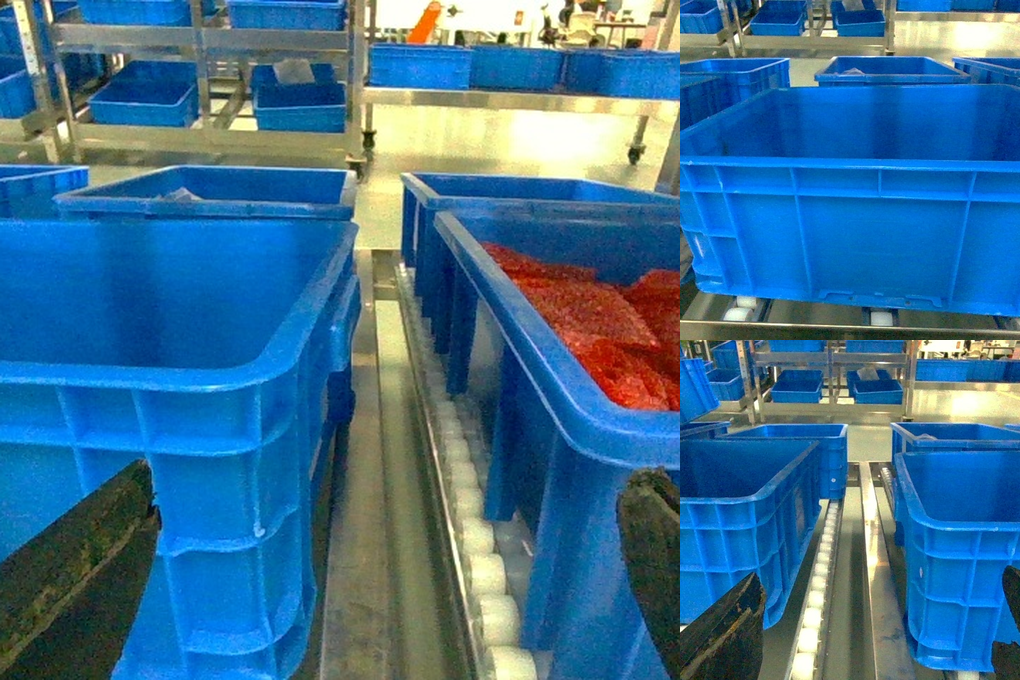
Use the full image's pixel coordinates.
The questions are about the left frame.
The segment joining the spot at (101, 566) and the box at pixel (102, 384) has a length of 0.12 m.
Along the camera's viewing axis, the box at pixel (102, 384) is 0.19 m out.
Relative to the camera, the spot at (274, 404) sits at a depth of 0.22 m.
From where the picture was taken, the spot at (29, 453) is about 0.22 m away.
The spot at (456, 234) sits 0.51 m from the camera.
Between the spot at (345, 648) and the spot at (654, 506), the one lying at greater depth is the spot at (345, 648).
